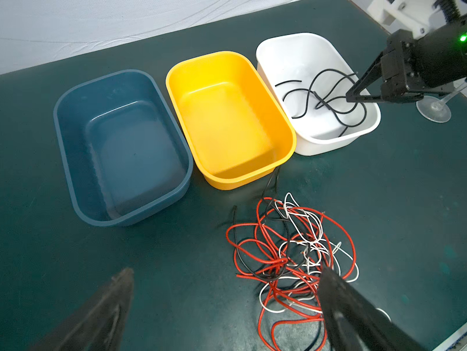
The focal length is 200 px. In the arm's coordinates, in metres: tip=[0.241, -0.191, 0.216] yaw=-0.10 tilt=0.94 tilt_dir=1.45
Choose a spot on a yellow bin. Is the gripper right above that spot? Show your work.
Yellow bin: pixel (238, 130)
Where the gripper would land: (220, 278)
Error right in the image ≈ 0.032 m
Error up in the image ≈ 0.237 m
Image right, in the arm's axes = (cos(yaw), sin(yaw)) = (cos(-0.10), sin(-0.10)) = (0.995, -0.100)
Image up, in the arm's axes = (-sin(yaw), cos(yaw)) = (0.100, 0.995)
Move = error right × image right + error up × image up = 0.032 × (0.995, -0.100) + 0.237 × (0.100, 0.995) = (0.056, 0.233) m
Goal = tip + move = (0.241, -0.191) + (0.056, 0.233) = (0.297, 0.042) m
Distance to move = √(0.056² + 0.233²) = 0.240 m
Lined up (within 0.02 m)? 0.240 ≥ 0.02, so no
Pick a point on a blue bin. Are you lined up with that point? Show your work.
Blue bin: pixel (127, 160)
Where the gripper would land: (220, 278)
Error right in the image ≈ -0.165 m
Error up in the image ≈ 0.173 m
Image right, in the arm's axes = (cos(yaw), sin(yaw)) = (cos(-0.10), sin(-0.10)) = (0.995, -0.100)
Image up, in the arm's axes = (-sin(yaw), cos(yaw)) = (0.100, 0.995)
Move = error right × image right + error up × image up = -0.165 × (0.995, -0.100) + 0.173 × (0.100, 0.995) = (-0.147, 0.189) m
Goal = tip + move = (0.241, -0.191) + (-0.147, 0.189) = (0.094, -0.002) m
Distance to move = √((-0.147)² + 0.189²) = 0.239 m
Lined up (within 0.02 m)? 0.239 ≥ 0.02, so no
